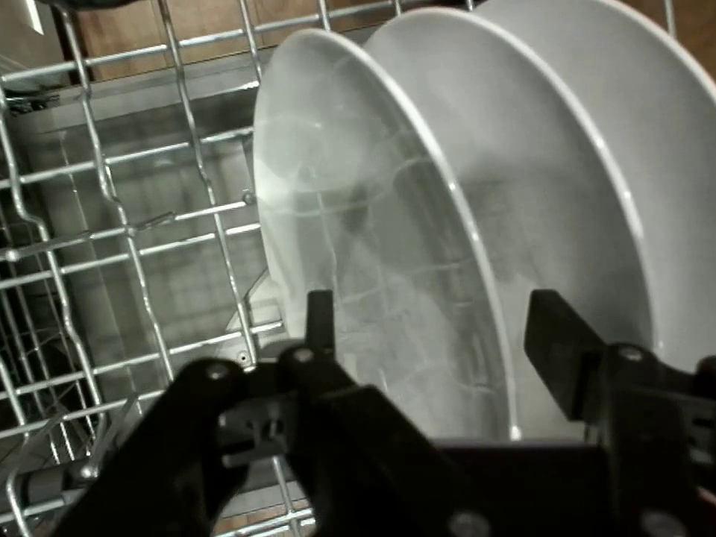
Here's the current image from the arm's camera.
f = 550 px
Looking through the camera, point <592, 312> is about 15.8cm away.
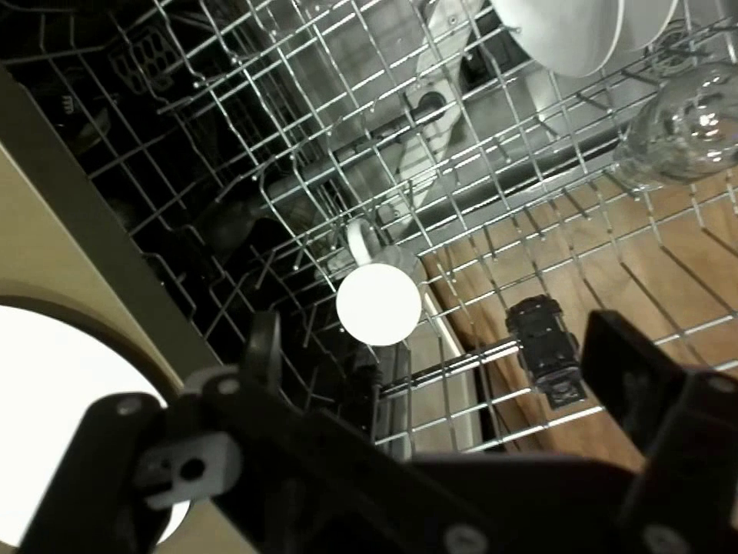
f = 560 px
Looking through the camera, point <352, 37> is about 54.4cm away.
